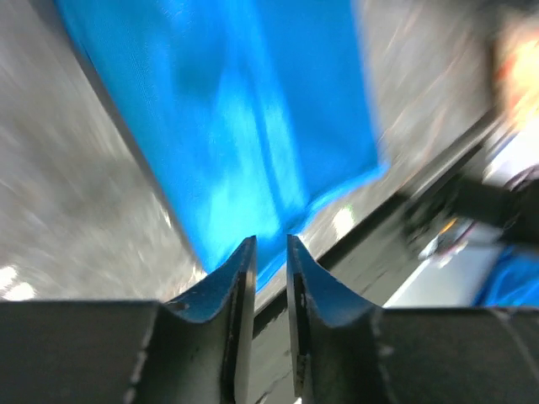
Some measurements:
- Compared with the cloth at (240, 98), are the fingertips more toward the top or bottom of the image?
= bottom
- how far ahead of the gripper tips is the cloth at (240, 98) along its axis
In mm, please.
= 93
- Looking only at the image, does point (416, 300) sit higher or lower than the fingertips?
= lower
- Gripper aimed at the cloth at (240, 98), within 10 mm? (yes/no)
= no
